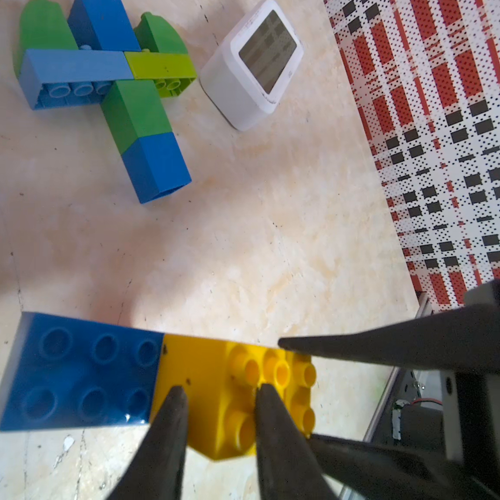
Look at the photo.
Prompt: how should u move the fingers to reach the white display at pixel (253, 64) (side, height, depth)
I need it in centimeters. A rough figure will do. Reply in plain English.
Response: 3 cm to the right, 10 cm up and 26 cm forward to get there.

